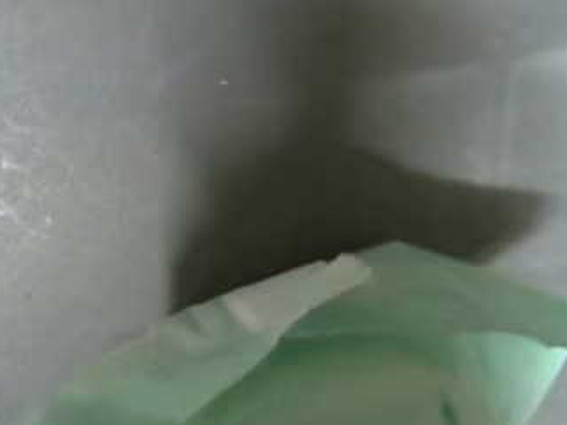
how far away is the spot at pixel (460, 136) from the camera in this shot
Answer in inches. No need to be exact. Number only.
4
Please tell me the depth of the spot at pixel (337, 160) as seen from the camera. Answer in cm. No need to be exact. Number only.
11
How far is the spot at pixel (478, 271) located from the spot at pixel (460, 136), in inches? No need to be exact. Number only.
1
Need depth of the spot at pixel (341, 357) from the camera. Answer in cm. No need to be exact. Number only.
8
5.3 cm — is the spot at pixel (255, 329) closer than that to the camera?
No.
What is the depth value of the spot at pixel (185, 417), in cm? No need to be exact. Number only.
8
